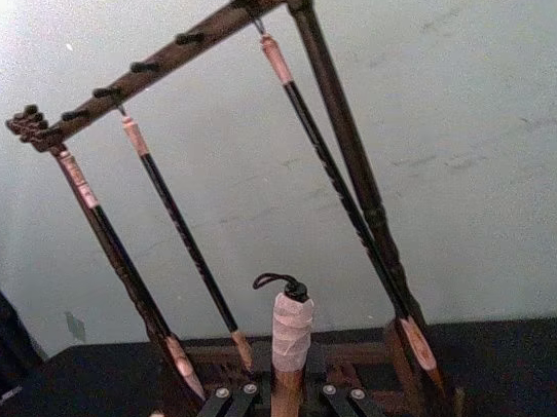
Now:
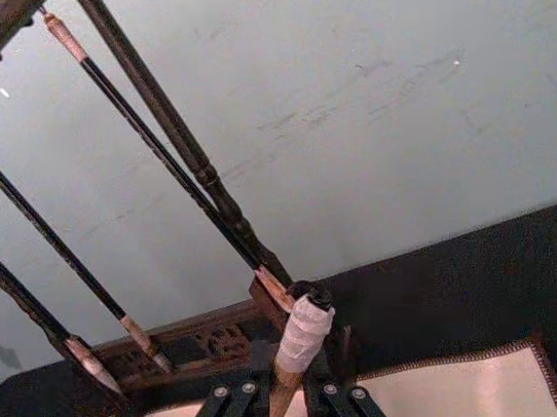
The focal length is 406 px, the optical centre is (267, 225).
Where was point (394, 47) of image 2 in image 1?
out of view
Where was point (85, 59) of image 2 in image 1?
[291, 82]
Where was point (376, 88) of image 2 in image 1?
[537, 145]
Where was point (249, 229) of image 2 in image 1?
[403, 276]
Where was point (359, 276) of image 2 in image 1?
[464, 333]
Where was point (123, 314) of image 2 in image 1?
[236, 328]
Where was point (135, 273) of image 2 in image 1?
[222, 278]
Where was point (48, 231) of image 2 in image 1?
[187, 234]
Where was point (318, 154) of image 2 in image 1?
[451, 200]
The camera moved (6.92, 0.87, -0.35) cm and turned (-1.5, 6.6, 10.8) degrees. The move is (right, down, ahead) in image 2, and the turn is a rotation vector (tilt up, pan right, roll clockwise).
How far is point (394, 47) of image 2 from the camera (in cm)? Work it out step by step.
In image 1: out of view, so can't triangulate
Depth ≈ 32.6 cm
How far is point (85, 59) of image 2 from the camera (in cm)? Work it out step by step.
In image 1: (291, 82)
Lens distortion: small
With the camera's turn undone = (291, 82) rotated by (1.5, -6.6, -10.8) degrees = (216, 72)
Shift in x = 216 - 85 = 131 px
Pixels from centre = 216 - 267 = -51 px
Depth = (focal length * move right - pixels from centre * move ahead) / shift = (406 * 6.92 - (-51) * (-0.35)) / 131 = (2809.52 - 17.85) / 131 = 2791.67 / 131 = 21.3 cm
